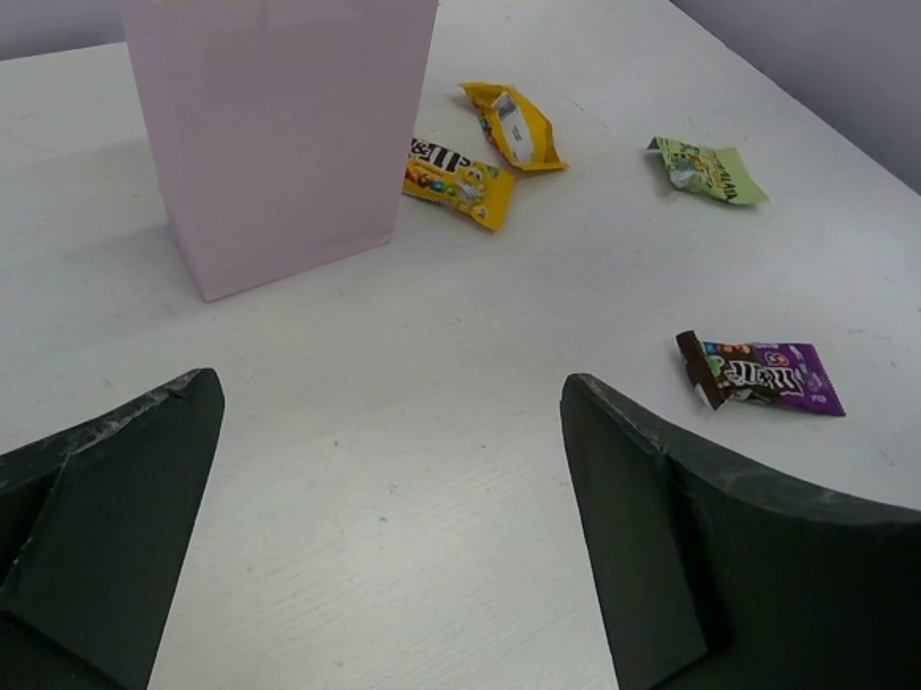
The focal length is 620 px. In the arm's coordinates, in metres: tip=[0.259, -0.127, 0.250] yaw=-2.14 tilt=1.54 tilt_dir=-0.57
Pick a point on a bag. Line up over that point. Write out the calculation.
Bag: at (280, 97)
Where the gripper would land: (331, 609)
Error right in the picture ≈ -0.054 m
Error up in the picture ≈ 0.217 m
Picture right, in the arm's axes = (cos(yaw), sin(yaw)) = (cos(-2.14), sin(-2.14)) = (-0.539, -0.842)
Picture up, in the arm's axes = (-sin(yaw), cos(yaw)) = (0.842, -0.539)
Move = error right × picture right + error up × picture up = -0.054 × (-0.539, -0.842) + 0.217 × (0.842, -0.539) = (0.212, -0.071) m
Target = tip + move = (0.259, -0.127) + (0.212, -0.071) = (0.471, -0.198) m
Distance to move = √(0.212² + (-0.071)²) = 0.224 m
Lined up already (within 0.02 m)? 0.224 ≥ 0.02, so no
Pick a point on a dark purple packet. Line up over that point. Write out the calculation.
Dark purple packet: at (758, 372)
Where the gripper would land: (331, 609)
Error right in the picture ≈ 0.295 m
Error up in the picture ≈ 0.165 m
Picture right, in the arm's axes = (cos(yaw), sin(yaw)) = (cos(-2.14), sin(-2.14)) = (-0.539, -0.842)
Picture up, in the arm's axes = (-sin(yaw), cos(yaw)) = (0.842, -0.539)
Move = error right × picture right + error up × picture up = 0.295 × (-0.539, -0.842) + 0.165 × (0.842, -0.539) = (-0.020, -0.337) m
Target = tip + move = (0.259, -0.127) + (-0.020, -0.337) = (0.239, -0.464) m
Distance to move = √((-0.020)² + (-0.337)²) = 0.338 m
Lined up already (within 0.02 m)? 0.338 ≥ 0.02, so no
